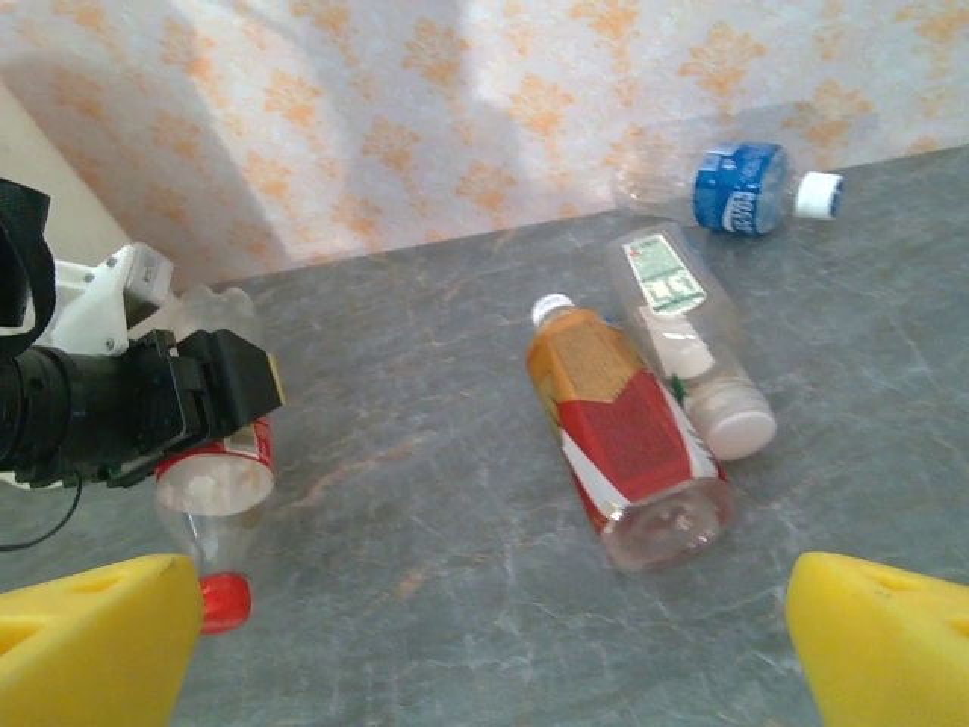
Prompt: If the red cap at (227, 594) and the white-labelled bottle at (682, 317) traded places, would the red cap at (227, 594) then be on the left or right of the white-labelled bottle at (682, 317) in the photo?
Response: right

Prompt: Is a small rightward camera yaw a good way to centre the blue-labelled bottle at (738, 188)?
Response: yes

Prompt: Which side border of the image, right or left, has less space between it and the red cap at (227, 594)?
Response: left

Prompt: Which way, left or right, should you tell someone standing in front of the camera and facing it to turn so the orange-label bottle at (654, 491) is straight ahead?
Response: left

